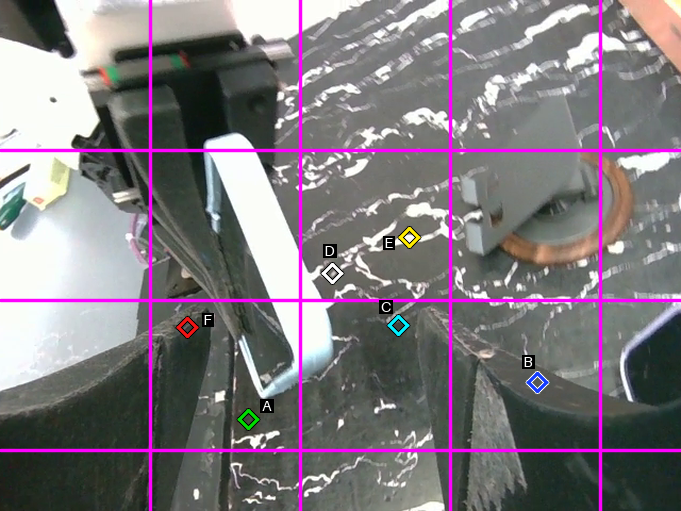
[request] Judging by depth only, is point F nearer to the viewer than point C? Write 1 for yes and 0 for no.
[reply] 1
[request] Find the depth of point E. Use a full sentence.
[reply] The estimated depth of point E from the camera is 377 mm.
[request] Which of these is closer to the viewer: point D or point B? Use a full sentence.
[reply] Between point D and point B, the one more in the foreground is point B.
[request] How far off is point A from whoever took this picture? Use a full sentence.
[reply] In this image, the depth of point A is roughly 365 mm.
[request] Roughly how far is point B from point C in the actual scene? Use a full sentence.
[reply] As the crow flies, point B to point C is 262 mm.
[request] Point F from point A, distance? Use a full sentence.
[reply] The actual distance between point F and point A is close to 269 mm.
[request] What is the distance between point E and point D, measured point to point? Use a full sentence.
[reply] The vector from point E to point D has a length of 72 mm.
